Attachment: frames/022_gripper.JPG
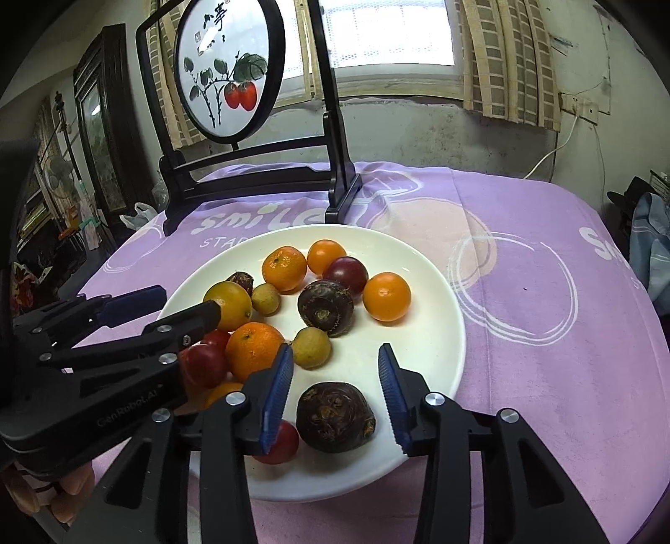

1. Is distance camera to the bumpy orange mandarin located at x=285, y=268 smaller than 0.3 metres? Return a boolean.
true
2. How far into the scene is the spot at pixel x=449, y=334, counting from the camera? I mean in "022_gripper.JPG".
0.161 metres
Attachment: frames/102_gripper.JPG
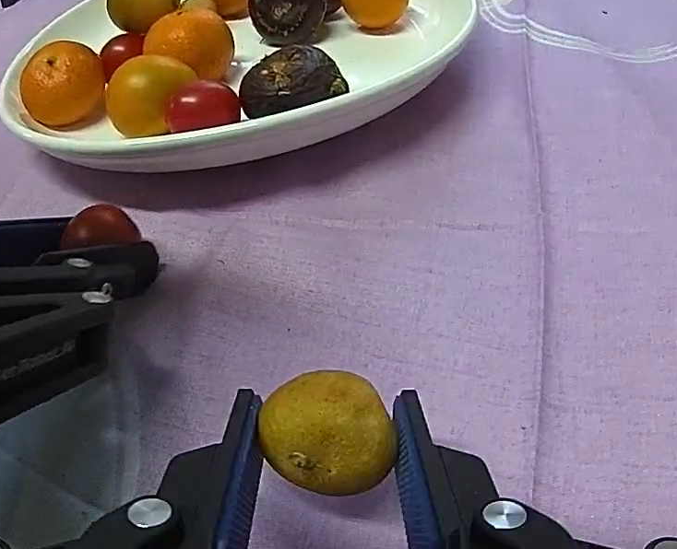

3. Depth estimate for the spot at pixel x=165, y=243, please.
0.208 metres
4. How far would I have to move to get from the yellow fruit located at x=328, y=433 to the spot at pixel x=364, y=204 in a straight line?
0.121 metres
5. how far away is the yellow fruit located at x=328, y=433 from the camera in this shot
0.104 metres
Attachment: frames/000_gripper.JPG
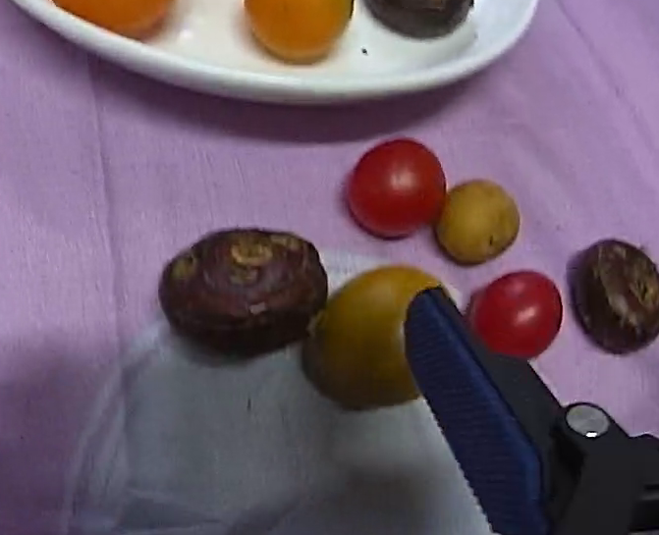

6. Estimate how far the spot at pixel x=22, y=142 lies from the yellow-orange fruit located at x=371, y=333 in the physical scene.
0.121 metres
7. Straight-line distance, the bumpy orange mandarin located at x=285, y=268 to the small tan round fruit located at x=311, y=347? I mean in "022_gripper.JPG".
0.085 metres
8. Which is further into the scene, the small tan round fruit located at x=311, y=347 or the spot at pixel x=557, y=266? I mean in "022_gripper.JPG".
the spot at pixel x=557, y=266
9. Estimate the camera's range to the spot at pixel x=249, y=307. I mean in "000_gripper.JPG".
0.143 metres
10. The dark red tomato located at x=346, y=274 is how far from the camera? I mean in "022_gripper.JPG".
0.204 metres
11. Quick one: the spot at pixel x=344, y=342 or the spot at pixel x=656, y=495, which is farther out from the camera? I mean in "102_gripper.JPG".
the spot at pixel x=344, y=342
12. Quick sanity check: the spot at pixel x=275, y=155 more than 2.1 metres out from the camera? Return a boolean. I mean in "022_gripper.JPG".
false
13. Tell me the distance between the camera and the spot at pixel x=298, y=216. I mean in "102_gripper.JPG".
0.210 metres
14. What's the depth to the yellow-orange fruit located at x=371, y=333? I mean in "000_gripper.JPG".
0.149 metres
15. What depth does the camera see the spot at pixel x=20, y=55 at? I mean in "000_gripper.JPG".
0.181 metres
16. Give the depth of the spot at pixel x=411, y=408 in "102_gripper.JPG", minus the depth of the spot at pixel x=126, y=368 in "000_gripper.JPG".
-0.042 metres
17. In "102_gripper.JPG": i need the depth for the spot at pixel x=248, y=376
0.167 metres
